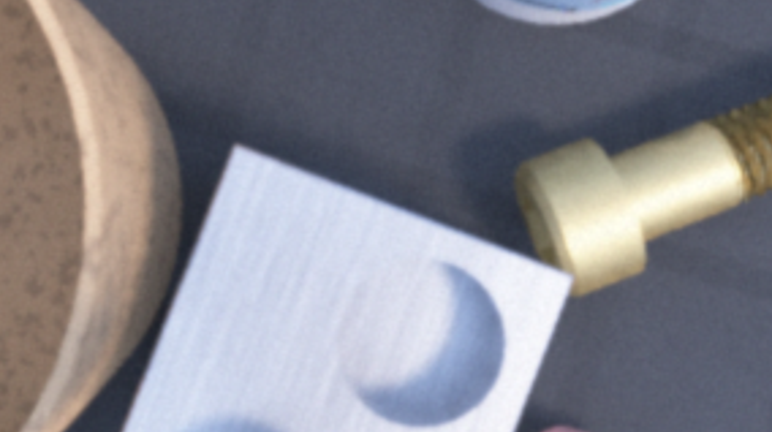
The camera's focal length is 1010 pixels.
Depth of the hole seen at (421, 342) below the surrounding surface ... 0.013 metres
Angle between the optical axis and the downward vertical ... 2°
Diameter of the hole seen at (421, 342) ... 0.028 metres
